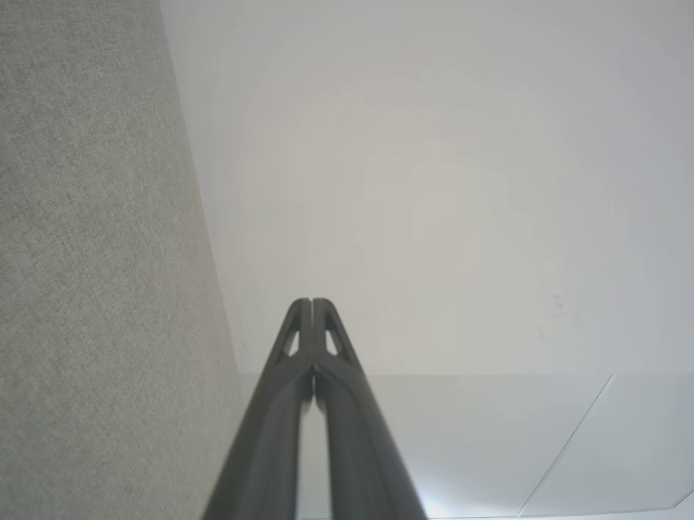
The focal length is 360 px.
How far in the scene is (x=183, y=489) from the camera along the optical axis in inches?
10.95

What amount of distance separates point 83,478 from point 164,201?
0.614 feet

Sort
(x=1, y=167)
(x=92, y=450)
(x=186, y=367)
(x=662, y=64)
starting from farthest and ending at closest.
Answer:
(x=662, y=64) → (x=186, y=367) → (x=92, y=450) → (x=1, y=167)

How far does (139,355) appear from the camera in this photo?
22.4 centimetres

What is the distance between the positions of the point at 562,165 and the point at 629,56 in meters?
0.141

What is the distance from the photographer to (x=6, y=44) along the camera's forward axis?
127 millimetres

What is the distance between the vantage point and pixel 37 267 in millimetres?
146

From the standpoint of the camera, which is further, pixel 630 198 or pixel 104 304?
pixel 630 198

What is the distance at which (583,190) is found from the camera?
0.517 meters

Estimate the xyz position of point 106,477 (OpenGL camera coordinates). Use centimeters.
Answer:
(-13.6, -12.4, -18.8)

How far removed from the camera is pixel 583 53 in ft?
1.356

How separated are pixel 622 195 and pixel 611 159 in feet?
0.207

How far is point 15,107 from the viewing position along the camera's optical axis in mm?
132

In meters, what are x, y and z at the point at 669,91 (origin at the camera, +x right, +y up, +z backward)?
(0.390, 0.204, -0.431)

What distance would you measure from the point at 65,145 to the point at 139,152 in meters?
0.073

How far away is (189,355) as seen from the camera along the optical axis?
295 mm

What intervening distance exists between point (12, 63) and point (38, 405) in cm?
15.1

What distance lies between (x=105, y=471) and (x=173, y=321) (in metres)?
0.110

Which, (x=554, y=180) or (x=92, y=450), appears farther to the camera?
(x=554, y=180)

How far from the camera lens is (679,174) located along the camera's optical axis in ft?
1.621

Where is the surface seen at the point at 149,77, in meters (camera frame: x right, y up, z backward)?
(-0.151, 0.141, -0.252)

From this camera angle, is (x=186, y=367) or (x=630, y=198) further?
(x=630, y=198)

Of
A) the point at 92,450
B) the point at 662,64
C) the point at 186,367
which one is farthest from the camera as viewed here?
the point at 662,64
